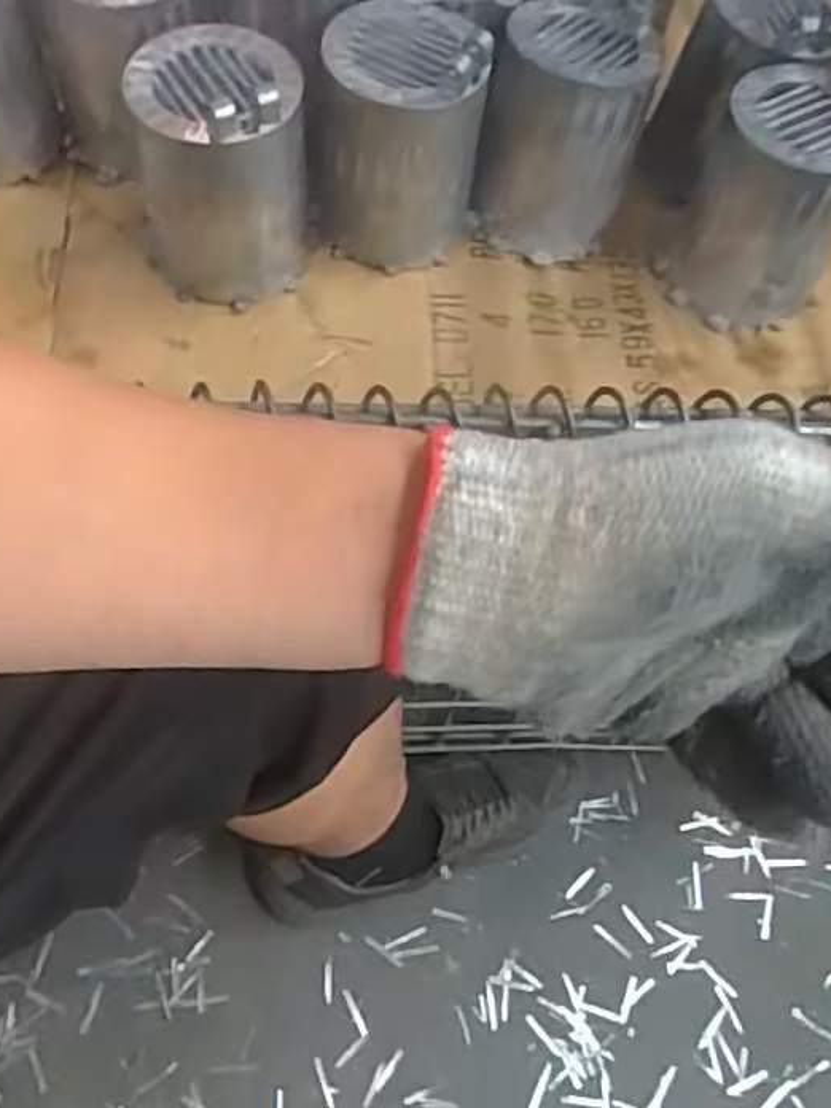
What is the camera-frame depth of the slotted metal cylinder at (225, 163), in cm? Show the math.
Edges: (212, 23), (217, 304)
Actual size across the line of sight ≈ 15.3 cm
Size in pixels = sqrt((217 - 212)^2 + (304 - 23)^2) = 281 px
Focal length ≈ 960 px
Depth = focal length * actual size / size in pixels = 960 * 15.3 / 281 = 52.3 cm
